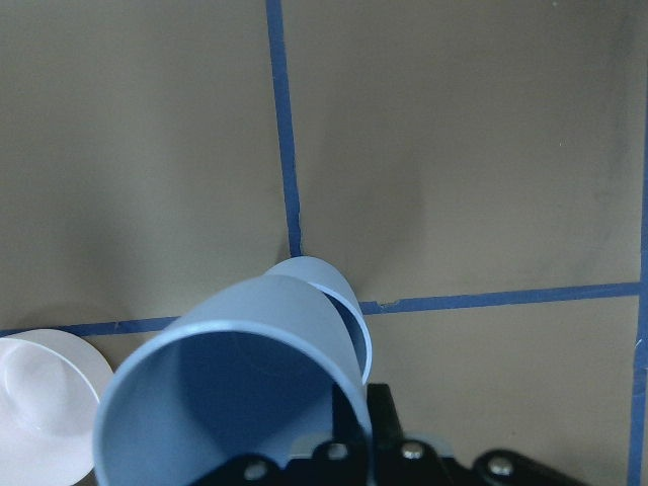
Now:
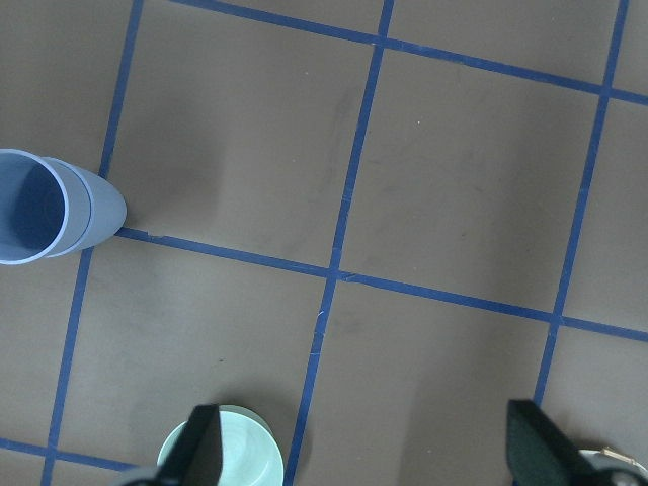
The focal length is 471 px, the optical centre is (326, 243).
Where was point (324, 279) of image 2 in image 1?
[635, 298]
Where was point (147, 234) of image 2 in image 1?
[376, 304]
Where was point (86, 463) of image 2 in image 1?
out of view
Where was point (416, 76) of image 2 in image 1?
out of view
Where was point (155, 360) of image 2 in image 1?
hidden
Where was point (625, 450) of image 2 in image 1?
out of view
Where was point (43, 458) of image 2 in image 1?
out of view
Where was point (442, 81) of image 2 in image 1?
out of view
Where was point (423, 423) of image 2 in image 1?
out of view
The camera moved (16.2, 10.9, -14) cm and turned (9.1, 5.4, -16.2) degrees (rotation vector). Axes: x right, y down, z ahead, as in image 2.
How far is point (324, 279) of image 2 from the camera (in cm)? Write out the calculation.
Match in image 1: (635, 298)
Lens distortion: small
Corrected for the turn = (635, 298) rotated by (-9.1, -5.4, 16.2) degrees = (550, 448)
Disparity in x = 550 - 324 = 226 px
Pixels from centre = 550 - 326 = 224 px
Depth = (focal length · move right - pixels from centre · move ahead) / disparity = (471 · 16.2 - 224 · (-14)) / 226 = (7630.2 - (-3136)) / 226 = 10766.2 / 226 = 47.6 cm
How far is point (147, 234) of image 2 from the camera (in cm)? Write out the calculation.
Match in image 1: (376, 304)
Lens distortion: small
Corrected for the turn = (376, 304) rotated by (-9.1, -5.4, 16.2) degrees = (303, 387)
Disparity in x = 303 - 147 = 156 px
Pixels from centre = 303 - 326 = -23 px
Depth = (focal length · move right - pixels from centre · move ahead) / disparity = (471 · 16.2 - (-23) · (-14)) / 156 = (7630.2 - 322) / 156 = 7308.2 / 156 = 46.8 cm
